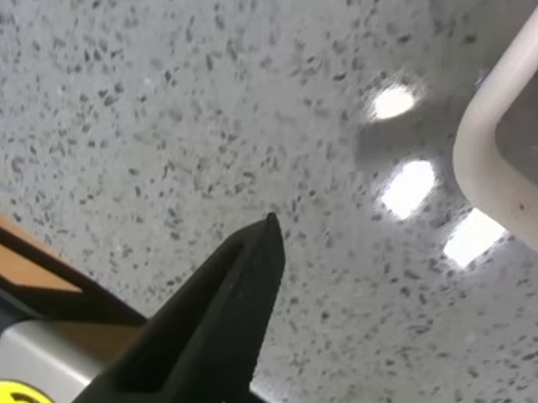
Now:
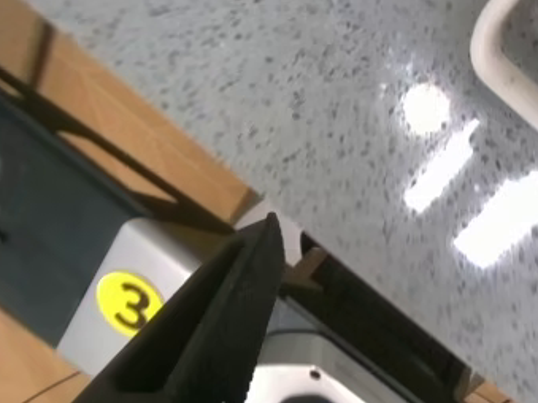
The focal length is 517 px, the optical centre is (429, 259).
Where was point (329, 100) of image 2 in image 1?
[213, 219]
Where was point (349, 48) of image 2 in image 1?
[229, 161]
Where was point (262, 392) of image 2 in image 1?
out of view
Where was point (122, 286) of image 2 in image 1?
[12, 396]
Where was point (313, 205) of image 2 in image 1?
hidden
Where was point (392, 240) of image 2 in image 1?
[307, 372]
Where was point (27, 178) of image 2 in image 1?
out of view
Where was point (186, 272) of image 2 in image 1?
[85, 380]
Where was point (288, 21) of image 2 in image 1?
[149, 127]
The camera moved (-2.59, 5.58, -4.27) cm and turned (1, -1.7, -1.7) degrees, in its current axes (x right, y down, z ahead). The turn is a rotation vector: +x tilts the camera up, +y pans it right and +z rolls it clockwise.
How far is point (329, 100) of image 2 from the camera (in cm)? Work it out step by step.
Same point in image 1: (213, 219)
Lens distortion: small
Corrected for the turn = (213, 219) rotated by (-1, 1.7, 1.7) degrees = (232, 222)
Shift in y = 222 − 100 = 122 px
Pixels from centre = 222 − 259 = -37 px
Depth = (focal length × move down − pixels from centre × move ahead) ÷ shift = (517 × 5.58 − (-37) × (-4.27)) ÷ 122 = (2884.86 − 157.99) ÷ 122 = 2726.87 ÷ 122 = 22.4 cm
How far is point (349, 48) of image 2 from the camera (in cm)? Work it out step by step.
Same point in image 1: (229, 161)
Lens distortion: small
Corrected for the turn = (229, 161) rotated by (-1, 1.7, 1.7) degrees = (250, 166)
Shift in y = 166 − 48 = 118 px
Pixels from centre = 166 − 259 = -93 px
Depth = (focal length × move down − pixels from centre × move ahead) ÷ shift = (517 × 5.58 − (-93) × (-4.27)) ÷ 118 = (2884.86 − 397.11) ÷ 118 = 2487.75 ÷ 118 = 21.1 cm
